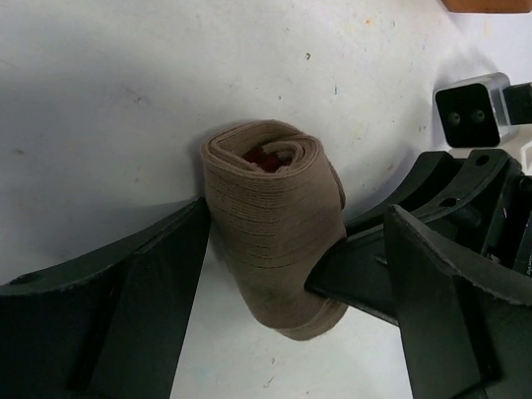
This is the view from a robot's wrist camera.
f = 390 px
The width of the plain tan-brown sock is 0.05 m.
